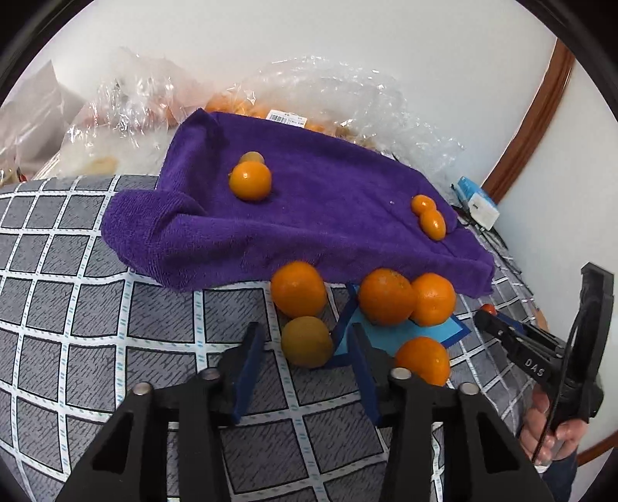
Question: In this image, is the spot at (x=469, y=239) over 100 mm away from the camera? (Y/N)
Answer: Y.

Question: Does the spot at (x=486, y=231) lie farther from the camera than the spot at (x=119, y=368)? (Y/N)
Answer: Y.

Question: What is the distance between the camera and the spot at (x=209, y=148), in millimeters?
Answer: 185 mm from the camera.

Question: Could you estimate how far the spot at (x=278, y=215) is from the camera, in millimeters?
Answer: It's roughly 184 mm from the lens.

